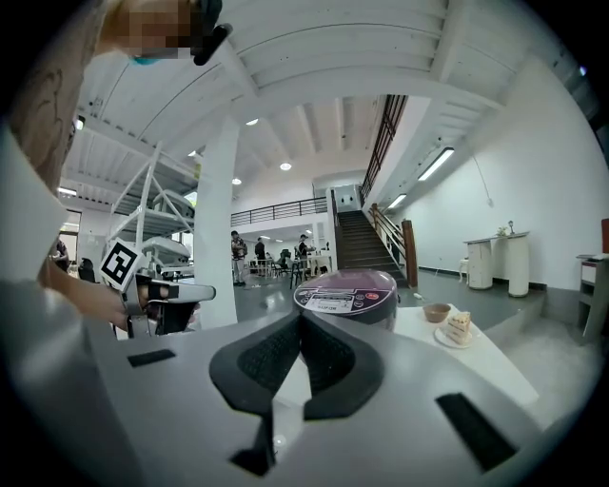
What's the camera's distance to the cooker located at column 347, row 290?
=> 0.3 m.
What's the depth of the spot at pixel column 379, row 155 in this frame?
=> The camera is 3.4 m from the spot at pixel column 379, row 155.
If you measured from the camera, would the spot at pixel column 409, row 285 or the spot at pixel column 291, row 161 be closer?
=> Going with the spot at pixel column 409, row 285.
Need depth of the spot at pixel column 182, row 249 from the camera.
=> The camera is 1.0 m from the spot at pixel column 182, row 249.
